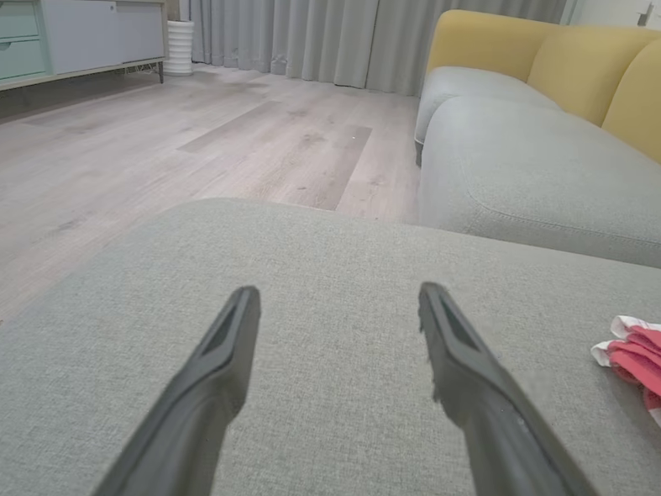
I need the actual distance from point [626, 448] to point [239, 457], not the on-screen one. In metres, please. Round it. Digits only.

0.22

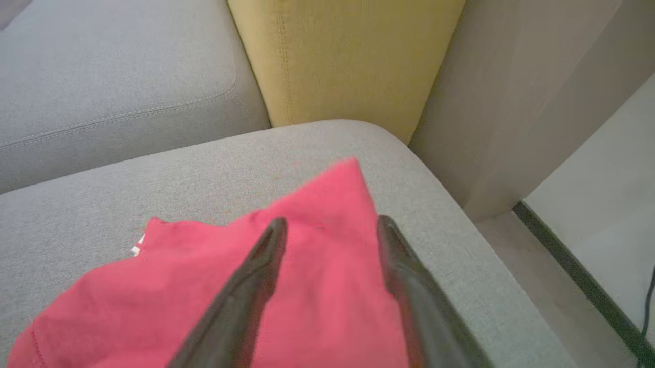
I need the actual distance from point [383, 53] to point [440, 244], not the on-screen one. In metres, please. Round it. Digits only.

0.28

